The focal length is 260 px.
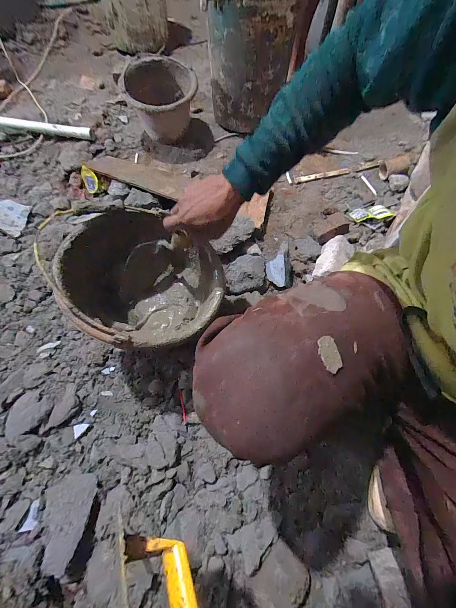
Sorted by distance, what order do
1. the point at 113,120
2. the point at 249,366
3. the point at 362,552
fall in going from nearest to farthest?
the point at 249,366, the point at 362,552, the point at 113,120

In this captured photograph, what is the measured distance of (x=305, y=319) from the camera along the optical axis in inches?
8.88

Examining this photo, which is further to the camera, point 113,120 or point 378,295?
point 113,120

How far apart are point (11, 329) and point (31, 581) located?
1.506 ft

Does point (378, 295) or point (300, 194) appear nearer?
point (378, 295)

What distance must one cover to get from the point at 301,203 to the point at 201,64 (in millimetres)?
892

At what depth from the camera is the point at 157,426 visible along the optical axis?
0.528 m

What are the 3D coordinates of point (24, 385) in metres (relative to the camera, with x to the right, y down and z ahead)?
(-0.419, 0.167, 0.529)

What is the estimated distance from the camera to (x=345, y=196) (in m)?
0.849

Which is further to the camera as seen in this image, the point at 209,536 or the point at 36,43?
the point at 36,43

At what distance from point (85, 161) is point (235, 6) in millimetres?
597

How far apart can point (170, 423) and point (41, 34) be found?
183.3 cm

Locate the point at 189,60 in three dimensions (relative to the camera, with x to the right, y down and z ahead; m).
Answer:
(-0.178, -1.121, 1.185)

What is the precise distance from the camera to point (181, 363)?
599 mm

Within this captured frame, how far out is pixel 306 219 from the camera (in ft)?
2.634

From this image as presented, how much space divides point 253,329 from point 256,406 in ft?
0.215

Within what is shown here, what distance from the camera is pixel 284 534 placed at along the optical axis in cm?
47.3

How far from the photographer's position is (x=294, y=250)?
2.467 feet

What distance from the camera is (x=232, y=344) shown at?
7.91 inches

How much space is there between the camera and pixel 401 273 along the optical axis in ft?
1.240

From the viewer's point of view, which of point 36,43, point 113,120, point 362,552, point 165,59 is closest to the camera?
point 362,552

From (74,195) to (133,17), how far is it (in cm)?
87.7

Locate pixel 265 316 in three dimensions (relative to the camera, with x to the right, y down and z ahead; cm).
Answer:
(3.3, 1.1, 22.6)
